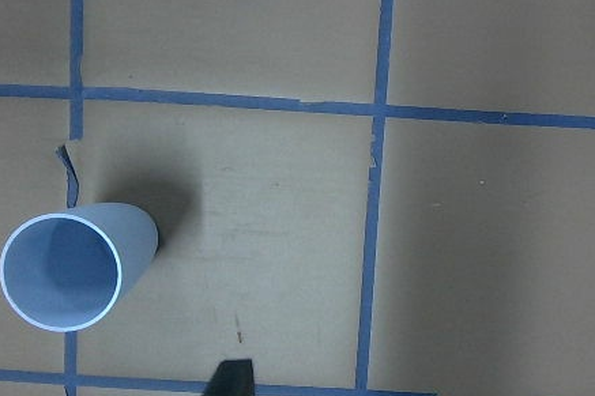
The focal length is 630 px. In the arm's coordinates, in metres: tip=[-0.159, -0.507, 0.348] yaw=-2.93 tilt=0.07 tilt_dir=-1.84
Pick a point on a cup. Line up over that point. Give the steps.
Cup: at (59, 270)
Where the gripper would land: (397, 199)
Offset right in the picture: about -0.249 m
Offset up in the picture: about -0.041 m
Picture right, in the arm's axes = (cos(yaw), sin(yaw)) = (cos(-2.93), sin(-2.93)) = (-0.978, -0.210)
Picture up, in the arm's axes = (-sin(yaw), cos(yaw)) = (0.210, -0.978)
Move = offset right * picture right + offset up * picture up = -0.249 * (-0.978, -0.210) + (-0.041) * (0.210, -0.978) = (0.235, 0.092) m
Goal = tip + move = (-0.159, -0.507) + (0.235, 0.092) = (0.076, -0.415) m
Distance to move = sqrt(0.235^2 + 0.092^2) = 0.252 m
Lined up before moving (within 0.02 m)? 0.252 >= 0.02, so no
